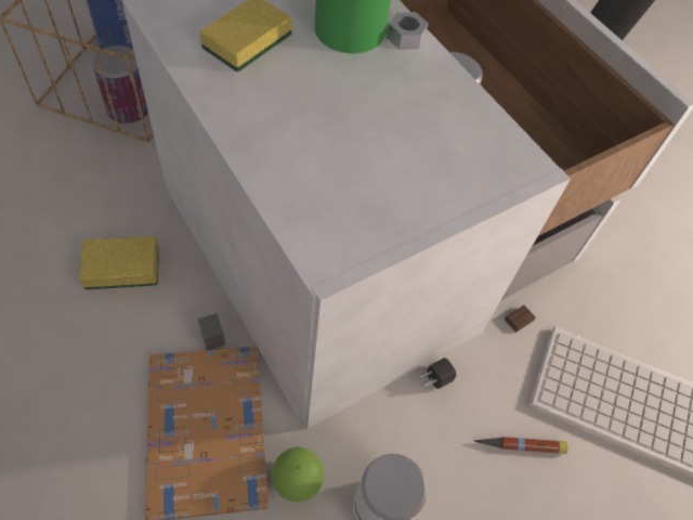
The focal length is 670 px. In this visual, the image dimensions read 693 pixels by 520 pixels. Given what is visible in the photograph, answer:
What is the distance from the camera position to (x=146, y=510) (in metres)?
0.80

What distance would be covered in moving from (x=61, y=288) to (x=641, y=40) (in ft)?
3.85

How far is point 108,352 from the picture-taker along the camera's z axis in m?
0.91

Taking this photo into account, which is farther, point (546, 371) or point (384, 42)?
point (546, 371)

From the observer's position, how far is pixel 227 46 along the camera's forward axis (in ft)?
2.32

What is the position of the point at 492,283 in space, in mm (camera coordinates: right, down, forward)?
(175, 28, 814)

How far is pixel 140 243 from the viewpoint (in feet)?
3.19

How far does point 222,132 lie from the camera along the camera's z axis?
26.61 inches

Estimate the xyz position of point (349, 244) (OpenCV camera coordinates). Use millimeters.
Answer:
(2, -14, 617)

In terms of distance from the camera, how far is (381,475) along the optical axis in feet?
2.45

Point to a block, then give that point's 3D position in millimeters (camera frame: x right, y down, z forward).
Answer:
(211,332), at (-182, 97, 900)

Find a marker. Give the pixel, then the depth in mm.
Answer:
(526, 444), 878 mm

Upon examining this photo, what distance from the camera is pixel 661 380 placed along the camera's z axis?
941mm

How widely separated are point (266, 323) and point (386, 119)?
28.3 cm

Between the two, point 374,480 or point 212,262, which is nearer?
point 374,480

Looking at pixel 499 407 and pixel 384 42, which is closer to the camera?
pixel 384 42

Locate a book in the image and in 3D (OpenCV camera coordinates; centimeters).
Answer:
[205, 434], at (-18.1, 22.4, 85.4)

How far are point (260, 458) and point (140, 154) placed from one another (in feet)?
1.80

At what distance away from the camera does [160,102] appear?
0.82 meters

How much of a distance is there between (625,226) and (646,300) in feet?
0.44

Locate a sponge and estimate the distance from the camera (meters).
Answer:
(119, 262), 0.953 meters
